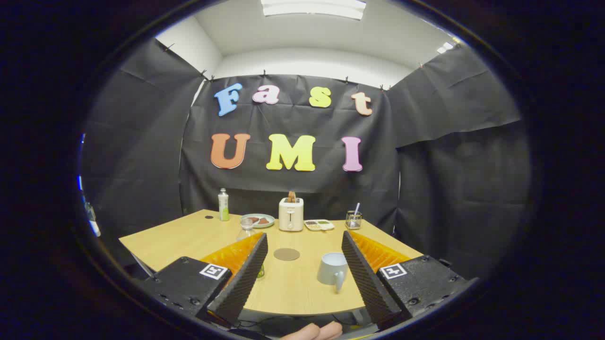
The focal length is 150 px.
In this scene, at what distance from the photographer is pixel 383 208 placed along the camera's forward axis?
1.108 metres

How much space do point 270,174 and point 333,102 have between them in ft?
2.836

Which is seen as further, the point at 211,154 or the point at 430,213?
the point at 211,154

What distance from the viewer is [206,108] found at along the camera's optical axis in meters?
1.006

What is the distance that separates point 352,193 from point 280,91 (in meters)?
1.135

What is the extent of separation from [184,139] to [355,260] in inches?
55.80

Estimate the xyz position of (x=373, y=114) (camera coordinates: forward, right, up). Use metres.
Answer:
(1.174, 0.591, 0.596)

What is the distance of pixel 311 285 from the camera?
291 mm

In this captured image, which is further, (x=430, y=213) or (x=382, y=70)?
(x=382, y=70)

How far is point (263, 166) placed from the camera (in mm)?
1059

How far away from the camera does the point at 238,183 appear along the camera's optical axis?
3.350 feet

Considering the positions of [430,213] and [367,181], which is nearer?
[430,213]

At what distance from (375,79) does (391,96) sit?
0.338 metres

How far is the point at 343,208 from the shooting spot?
1.089 metres

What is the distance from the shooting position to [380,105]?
118.1 centimetres

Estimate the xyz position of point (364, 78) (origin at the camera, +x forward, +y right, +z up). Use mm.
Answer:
(1224, 611, 1163)

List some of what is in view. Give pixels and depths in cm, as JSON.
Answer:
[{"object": "wooden table", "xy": [189, 236], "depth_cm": 45.3}, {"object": "cup", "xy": [332, 269], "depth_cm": 29.6}, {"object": "plate", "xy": [258, 220], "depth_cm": 85.2}, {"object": "round coaster", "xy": [287, 254], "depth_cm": 48.0}, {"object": "toaster", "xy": [291, 214], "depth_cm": 74.3}, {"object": "taller green-labelled bottle", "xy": [223, 204], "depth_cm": 78.2}]

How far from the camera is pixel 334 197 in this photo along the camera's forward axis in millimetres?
1089
